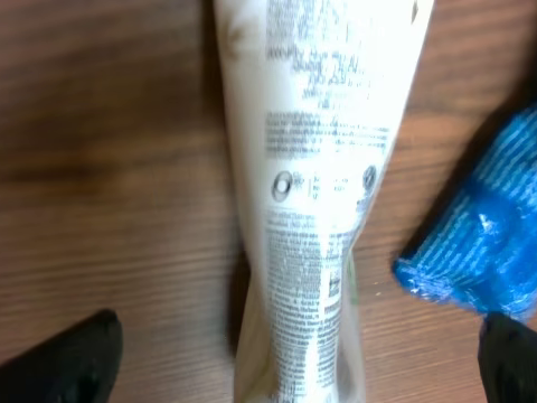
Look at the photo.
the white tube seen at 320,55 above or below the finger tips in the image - above
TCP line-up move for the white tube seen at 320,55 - right: 7 millimetres, then up: 66 millimetres
